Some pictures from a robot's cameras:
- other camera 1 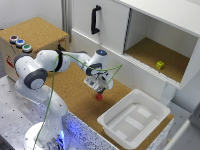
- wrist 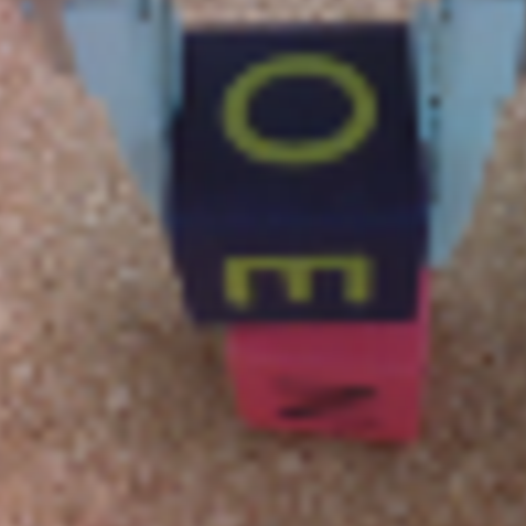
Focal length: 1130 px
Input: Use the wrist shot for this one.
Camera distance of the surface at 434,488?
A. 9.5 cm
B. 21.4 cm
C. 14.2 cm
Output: B
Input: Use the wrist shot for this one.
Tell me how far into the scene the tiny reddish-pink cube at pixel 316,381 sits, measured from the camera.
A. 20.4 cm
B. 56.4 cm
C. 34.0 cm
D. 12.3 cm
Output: A
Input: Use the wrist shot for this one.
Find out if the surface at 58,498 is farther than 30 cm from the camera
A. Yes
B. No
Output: B
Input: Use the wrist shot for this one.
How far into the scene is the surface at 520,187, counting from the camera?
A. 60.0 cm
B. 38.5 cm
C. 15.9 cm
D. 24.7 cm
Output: D
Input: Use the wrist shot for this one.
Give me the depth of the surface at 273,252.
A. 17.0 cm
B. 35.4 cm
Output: A
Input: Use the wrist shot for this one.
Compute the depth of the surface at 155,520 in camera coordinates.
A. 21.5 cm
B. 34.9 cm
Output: A
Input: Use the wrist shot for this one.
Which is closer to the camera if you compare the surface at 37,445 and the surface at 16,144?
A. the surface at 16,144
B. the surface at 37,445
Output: B
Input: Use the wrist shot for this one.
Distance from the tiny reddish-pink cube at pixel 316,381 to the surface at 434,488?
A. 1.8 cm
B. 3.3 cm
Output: B
